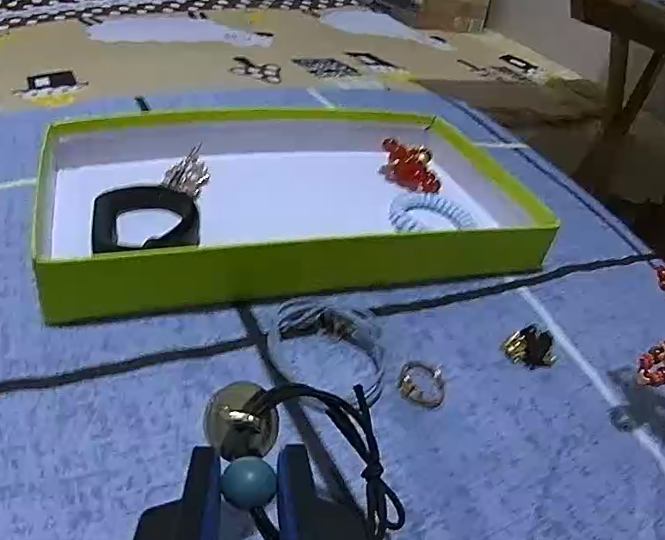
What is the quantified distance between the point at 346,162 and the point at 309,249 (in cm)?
15.7

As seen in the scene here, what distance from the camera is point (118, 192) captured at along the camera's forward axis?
26.0 cm

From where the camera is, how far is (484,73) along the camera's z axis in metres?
1.008

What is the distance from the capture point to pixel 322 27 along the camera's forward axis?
1.092 metres

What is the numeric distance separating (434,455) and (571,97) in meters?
0.977

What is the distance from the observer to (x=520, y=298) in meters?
0.282

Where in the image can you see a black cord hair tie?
(358,448)

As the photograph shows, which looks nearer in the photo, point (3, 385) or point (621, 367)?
point (3, 385)

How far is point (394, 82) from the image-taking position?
808mm

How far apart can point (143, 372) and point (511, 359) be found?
6.55 inches

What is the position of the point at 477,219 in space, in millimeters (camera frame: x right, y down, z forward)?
(97, -34, 344)

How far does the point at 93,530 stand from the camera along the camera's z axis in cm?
13.7

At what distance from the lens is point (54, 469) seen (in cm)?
15.0

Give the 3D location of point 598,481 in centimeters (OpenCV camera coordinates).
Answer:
(11.7, 8.5, 19.2)

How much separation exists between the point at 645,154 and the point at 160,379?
115.8 centimetres

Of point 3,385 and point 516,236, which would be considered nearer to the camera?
point 3,385

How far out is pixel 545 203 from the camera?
39.2cm

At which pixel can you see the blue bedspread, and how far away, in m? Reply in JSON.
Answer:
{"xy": [83, 422], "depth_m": 0.168}

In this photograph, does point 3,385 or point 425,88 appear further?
point 425,88
